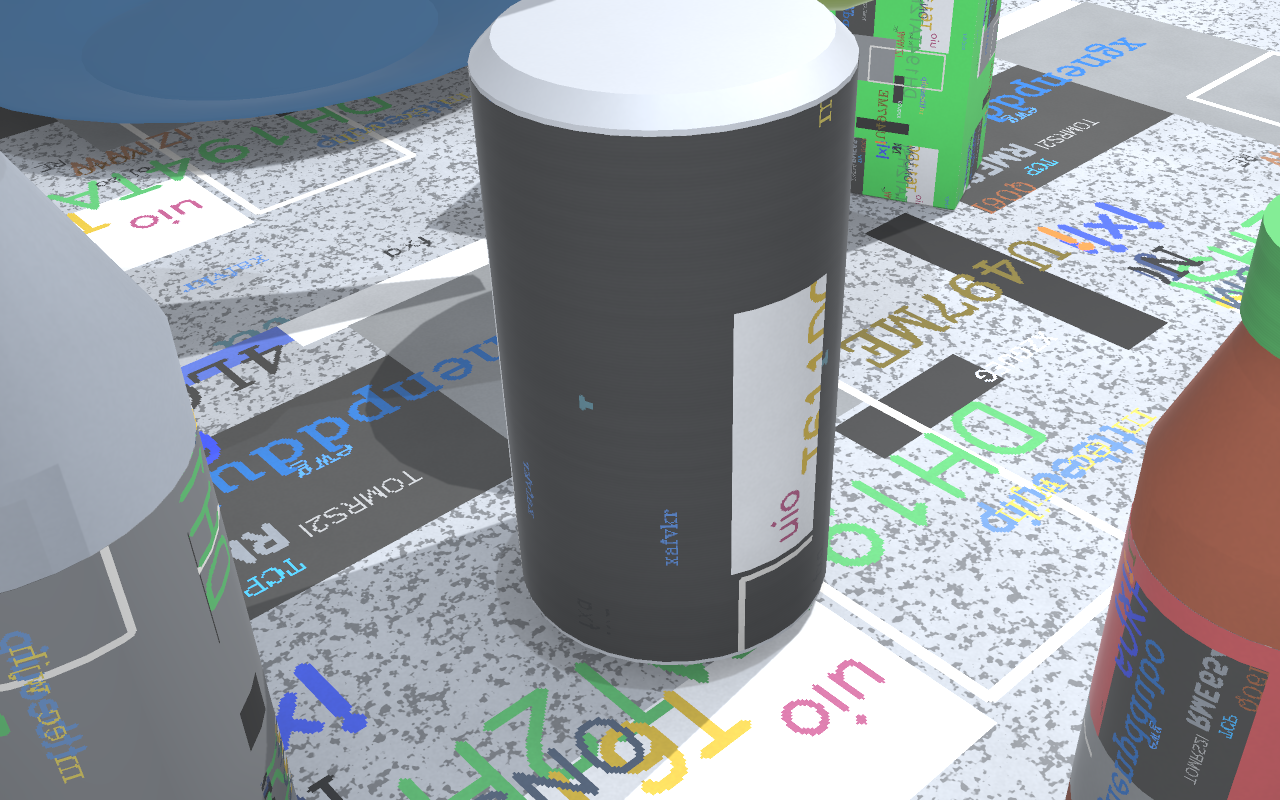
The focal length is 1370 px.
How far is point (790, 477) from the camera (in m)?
0.26
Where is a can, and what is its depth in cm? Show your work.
Pixel: (668, 308)
Endpoints: (496, 332), (841, 332)
Size in the image = 841 − 496 = 345 px
Actual size ≈ 6.2 cm
Depth = focal length × actual size / size in the image = 1370 × 6.2 / 345 = 24.6 cm
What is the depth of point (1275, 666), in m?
0.18
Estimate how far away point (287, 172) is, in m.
0.47
